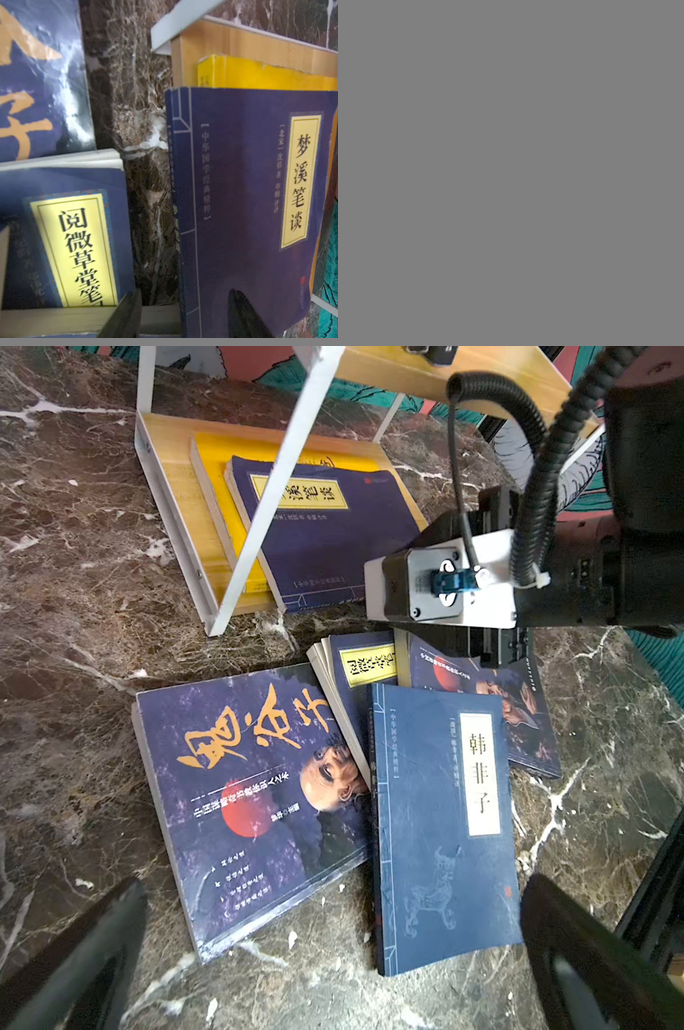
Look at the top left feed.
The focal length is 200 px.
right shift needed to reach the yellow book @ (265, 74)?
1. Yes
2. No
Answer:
1. Yes
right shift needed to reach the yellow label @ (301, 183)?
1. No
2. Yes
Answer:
2. Yes
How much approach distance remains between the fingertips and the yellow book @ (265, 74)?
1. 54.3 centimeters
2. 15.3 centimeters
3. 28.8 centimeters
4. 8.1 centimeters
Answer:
4. 8.1 centimeters
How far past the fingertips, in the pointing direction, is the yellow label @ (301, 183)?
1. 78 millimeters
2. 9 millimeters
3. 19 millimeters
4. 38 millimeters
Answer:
1. 78 millimeters
